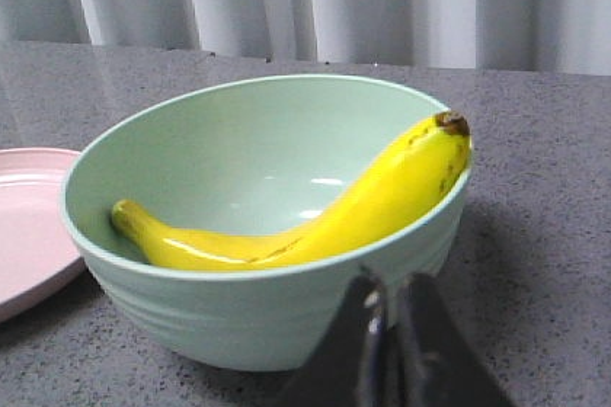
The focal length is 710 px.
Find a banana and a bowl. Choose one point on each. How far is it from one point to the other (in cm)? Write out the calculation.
Banana: at (418, 167), depth: about 31.8 cm
Bowl: at (250, 156), depth: about 43.5 cm
Offset across the image: about 9.7 cm
Depth offset = 43.5 - 31.8 = 11.7 cm
Straight-line distance = sqrt(offset across the image^2 + depth offset^2) = sqrt(9.7^2 + 11.7^2) = 15.2 cm
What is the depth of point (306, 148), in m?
0.439
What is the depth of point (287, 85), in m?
0.432
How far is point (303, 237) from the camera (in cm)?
33.9
